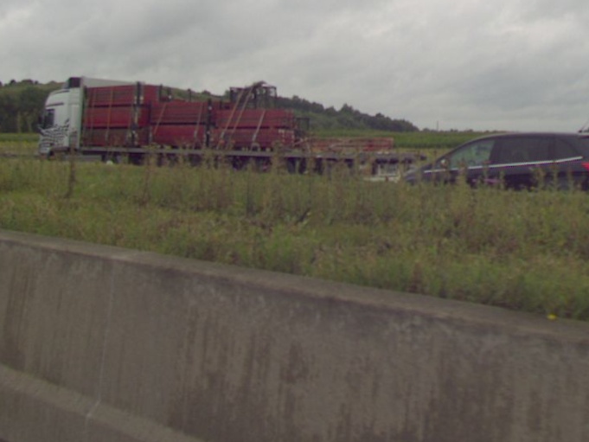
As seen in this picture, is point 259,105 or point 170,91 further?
point 170,91

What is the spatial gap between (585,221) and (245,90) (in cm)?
2187

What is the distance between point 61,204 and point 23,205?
0.46 meters

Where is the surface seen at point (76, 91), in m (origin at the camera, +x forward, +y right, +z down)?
(31.37, -7.75, -4.55)

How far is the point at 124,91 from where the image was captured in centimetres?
2906

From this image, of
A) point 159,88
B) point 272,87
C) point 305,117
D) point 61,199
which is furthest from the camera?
point 159,88

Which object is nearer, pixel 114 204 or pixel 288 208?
pixel 288 208

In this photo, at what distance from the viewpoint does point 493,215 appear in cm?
494

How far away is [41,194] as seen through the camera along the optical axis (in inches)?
307

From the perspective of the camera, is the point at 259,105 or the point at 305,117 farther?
the point at 259,105

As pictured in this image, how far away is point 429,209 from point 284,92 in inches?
800

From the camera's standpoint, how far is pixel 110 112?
2958 cm

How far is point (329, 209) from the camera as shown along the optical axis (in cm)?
606

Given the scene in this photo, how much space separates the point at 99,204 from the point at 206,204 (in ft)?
3.16

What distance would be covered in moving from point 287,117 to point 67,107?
1122 centimetres

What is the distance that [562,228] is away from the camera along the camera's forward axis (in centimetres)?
482

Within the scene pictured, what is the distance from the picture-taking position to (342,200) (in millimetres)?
6365

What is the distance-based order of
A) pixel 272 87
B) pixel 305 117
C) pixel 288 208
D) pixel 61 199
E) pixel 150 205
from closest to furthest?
pixel 288 208 → pixel 150 205 → pixel 61 199 → pixel 305 117 → pixel 272 87

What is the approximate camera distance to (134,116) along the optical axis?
28559 millimetres

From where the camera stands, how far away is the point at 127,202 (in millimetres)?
6901

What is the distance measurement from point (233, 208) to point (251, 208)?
0.43ft

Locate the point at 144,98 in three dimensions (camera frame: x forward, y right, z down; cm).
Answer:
(2825, -485, -389)

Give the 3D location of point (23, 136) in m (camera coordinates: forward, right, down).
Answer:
(8.42, -2.55, -0.80)
